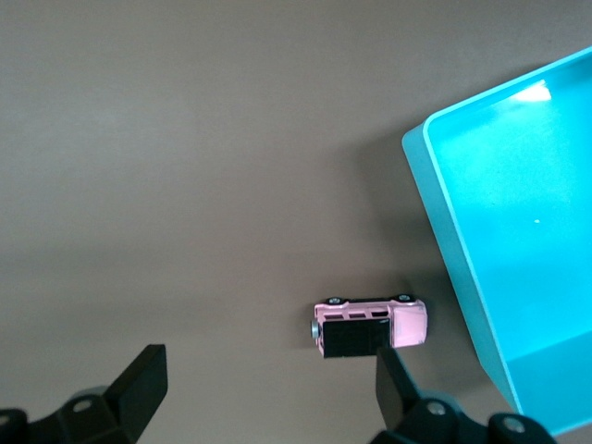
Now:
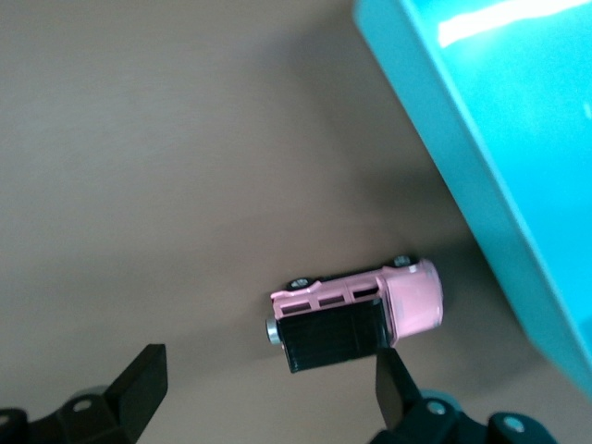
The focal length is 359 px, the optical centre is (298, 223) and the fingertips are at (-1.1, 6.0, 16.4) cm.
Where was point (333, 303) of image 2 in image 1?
[358, 317]
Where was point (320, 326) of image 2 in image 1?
[349, 331]
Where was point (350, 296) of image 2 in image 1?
[369, 314]
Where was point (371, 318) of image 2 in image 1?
[381, 331]
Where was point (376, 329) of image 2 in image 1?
[383, 339]
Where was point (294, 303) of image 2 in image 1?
[332, 313]
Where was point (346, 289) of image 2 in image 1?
[367, 309]
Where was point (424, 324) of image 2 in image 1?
[412, 341]
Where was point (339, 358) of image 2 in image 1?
[355, 353]
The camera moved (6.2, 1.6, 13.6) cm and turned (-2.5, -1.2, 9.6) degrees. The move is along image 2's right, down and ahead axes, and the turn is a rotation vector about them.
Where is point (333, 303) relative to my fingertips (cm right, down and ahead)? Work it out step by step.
Match in image 1: (358, 317)
Lens distortion: small
With the camera's turn undone = (358, 317) rotated by (2.5, 1.2, -9.6) degrees = (379, 289)
Parallax in x = 379 - 333 = 46 px
Pixels from centre = 379 - 298 = 81 px
Depth = (focal length * move right - pixels from centre * move ahead) / parallax = (359 * 6.2 - 81 * 13.6) / 46 = (2225.8 - 1101.6) / 46 = 1124.2 / 46 = 24.4 cm
Right of the camera = (x - centre x) * depth / focal length = (333 - 298) * 24.4 / 359 = 2.4 cm
Down from the camera = (y - centre y) * depth / focal length = (303 - 223) * 24.4 / 359 = 5.4 cm
From the fingertips = (right, down, depth) - fingertips = (2.4, 5.4, 24.4) - (-1.1, 6.0, 16.4) = (3.5, -0.6, 8.0) cm
Between the fingers? no
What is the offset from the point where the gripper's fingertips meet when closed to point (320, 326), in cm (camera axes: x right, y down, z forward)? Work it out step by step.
Match in image 1: (349, 331)
Lens distortion: small
With the camera's turn undone = (349, 331) rotated by (2.5, 1.2, -9.6) degrees = (372, 304)
Parallax in x = 372 - 320 = 52 px
Pixels from centre = 372 - 298 = 74 px
Depth = (focal length * move right - pixels from centre * move ahead) / parallax = (359 * 6.2 - 74 * 13.6) / 52 = (2225.8 - 1006.4) / 52 = 1219.4 / 52 = 23.5 cm
Right of the camera = (x - centre x) * depth / focal length = (320 - 298) * 23.5 / 359 = 1.4 cm
Down from the camera = (y - centre y) * depth / focal length = (326 - 223) * 23.5 / 359 = 6.7 cm
From the fingertips = (right, down, depth) - fingertips = (1.4, 6.7, 23.5) - (-1.1, 6.0, 16.4) = (2.5, 0.7, 7.1) cm
Between the fingers? no
